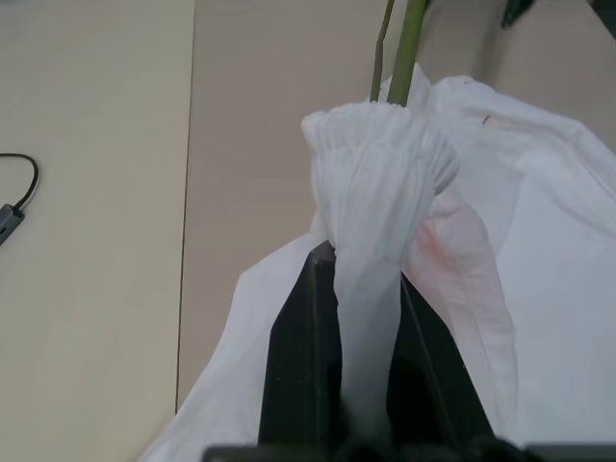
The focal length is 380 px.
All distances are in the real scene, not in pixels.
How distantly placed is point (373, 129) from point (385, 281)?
0.094 ft

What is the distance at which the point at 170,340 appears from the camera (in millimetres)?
274

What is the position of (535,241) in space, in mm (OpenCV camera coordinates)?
(141, 5, 232)

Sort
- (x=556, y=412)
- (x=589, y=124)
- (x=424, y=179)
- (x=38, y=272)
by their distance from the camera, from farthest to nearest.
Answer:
1. (x=38, y=272)
2. (x=589, y=124)
3. (x=556, y=412)
4. (x=424, y=179)

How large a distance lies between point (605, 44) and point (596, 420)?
26.7 centimetres

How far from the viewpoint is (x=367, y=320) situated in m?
0.063

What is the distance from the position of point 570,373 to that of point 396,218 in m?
0.200

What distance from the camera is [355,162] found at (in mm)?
70

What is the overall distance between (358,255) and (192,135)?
13.48 inches

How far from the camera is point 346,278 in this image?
0.064 meters

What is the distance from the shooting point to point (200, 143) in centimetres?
36.0

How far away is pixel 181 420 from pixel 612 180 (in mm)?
302

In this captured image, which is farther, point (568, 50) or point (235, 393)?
point (568, 50)

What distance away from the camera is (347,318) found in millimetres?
63

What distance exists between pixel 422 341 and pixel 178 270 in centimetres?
26.6

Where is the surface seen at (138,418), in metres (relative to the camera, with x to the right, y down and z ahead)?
(-0.116, 0.127, 0.257)

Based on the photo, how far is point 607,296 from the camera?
0.693 feet

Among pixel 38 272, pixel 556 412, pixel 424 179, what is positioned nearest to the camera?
pixel 424 179

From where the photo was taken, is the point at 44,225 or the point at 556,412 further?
the point at 44,225

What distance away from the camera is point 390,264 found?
0.212 ft

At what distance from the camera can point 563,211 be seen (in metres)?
0.234

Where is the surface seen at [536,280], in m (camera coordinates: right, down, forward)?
(0.136, 0.029, 0.223)

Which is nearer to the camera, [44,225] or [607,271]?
[607,271]
